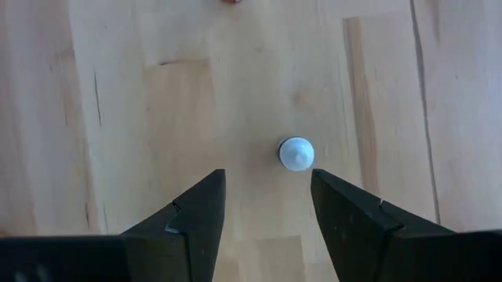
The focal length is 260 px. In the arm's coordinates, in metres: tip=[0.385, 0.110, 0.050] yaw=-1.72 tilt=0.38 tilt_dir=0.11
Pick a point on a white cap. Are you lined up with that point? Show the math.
White cap: pixel (296, 153)
Going straight down, the gripper lands at: (275, 168)
Error right in the picture: about 0.011 m
Error up in the picture: about 0.012 m
Picture right, in the arm's axes = (cos(yaw), sin(yaw)) = (cos(-1.72), sin(-1.72)) = (-0.149, -0.989)
Picture up, in the arm's axes = (-sin(yaw), cos(yaw)) = (0.989, -0.149)
Move = error right * picture right + error up * picture up = 0.011 * (-0.149, -0.989) + 0.012 * (0.989, -0.149) = (0.010, -0.013) m
New position = tip + move = (0.385, 0.110) + (0.010, -0.013) = (0.395, 0.097) m
Length of the move = sqrt(0.010^2 + (-0.013)^2) = 0.016 m
Lined up (within 0.02 m)? 0.016 < 0.02, so yes
